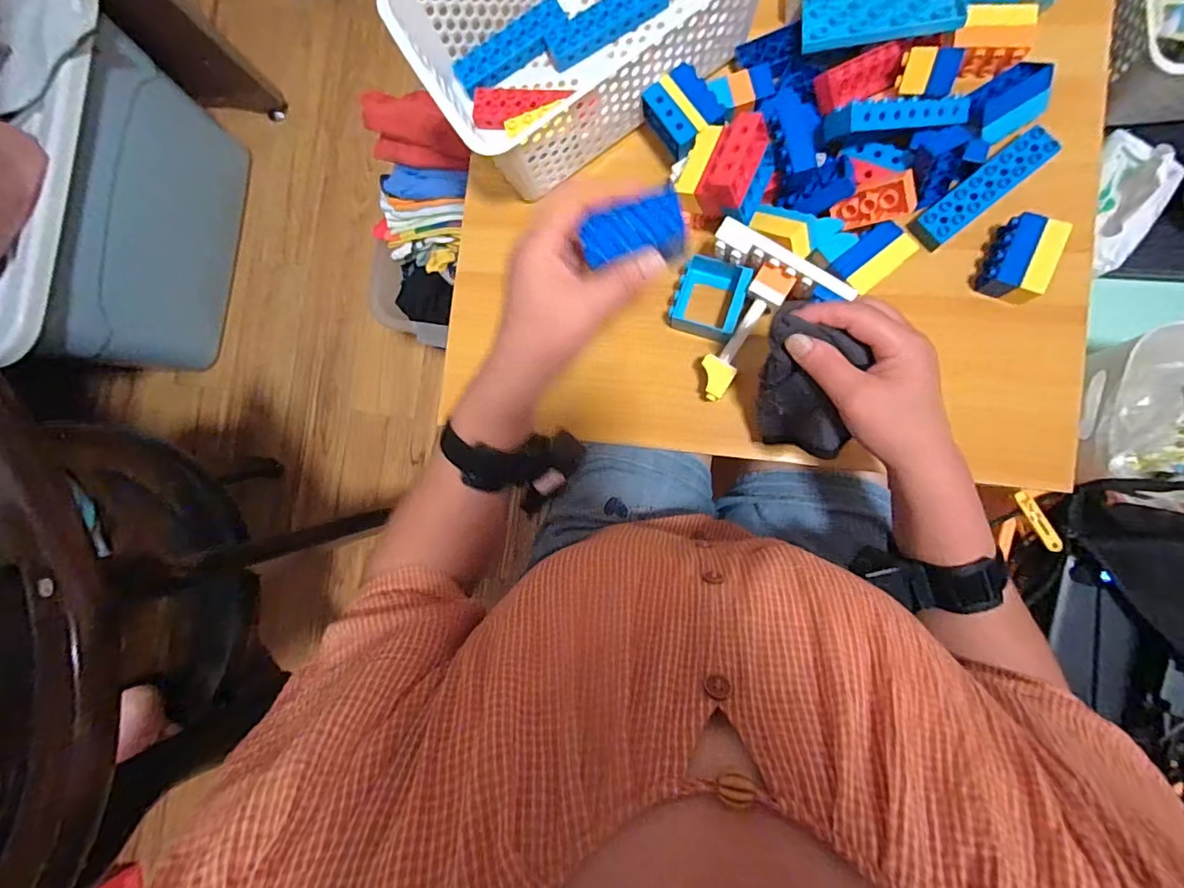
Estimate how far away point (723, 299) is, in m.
0.463
